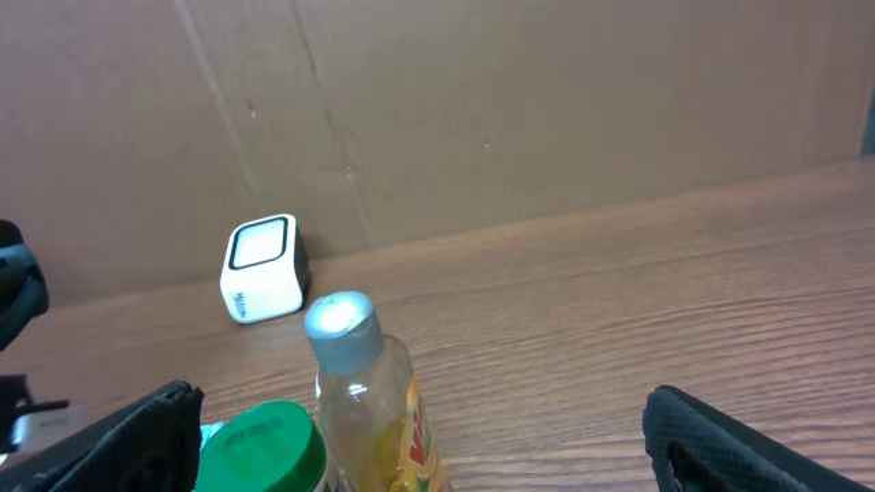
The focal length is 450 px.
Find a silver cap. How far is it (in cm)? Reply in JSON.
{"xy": [342, 325], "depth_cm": 18.3}
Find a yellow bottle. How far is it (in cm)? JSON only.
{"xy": [372, 412], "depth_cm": 19.3}
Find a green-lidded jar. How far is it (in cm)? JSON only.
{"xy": [265, 455], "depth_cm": 23.3}
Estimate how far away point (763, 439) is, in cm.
6.9
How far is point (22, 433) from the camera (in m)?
0.28
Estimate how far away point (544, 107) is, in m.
0.56
